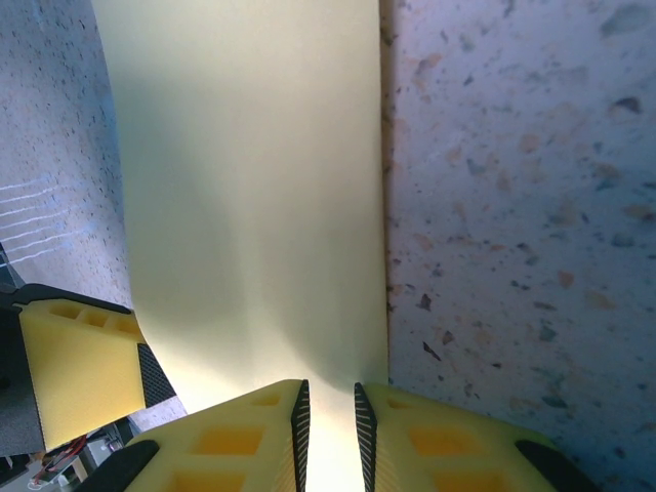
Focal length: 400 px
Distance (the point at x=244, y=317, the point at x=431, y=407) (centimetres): 5.7
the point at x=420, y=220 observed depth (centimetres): 6.5
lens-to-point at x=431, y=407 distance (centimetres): 7.4
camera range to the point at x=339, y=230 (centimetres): 7.6
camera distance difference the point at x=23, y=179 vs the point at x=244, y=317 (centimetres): 16.9
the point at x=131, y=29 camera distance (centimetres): 10.0
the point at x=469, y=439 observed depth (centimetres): 6.5
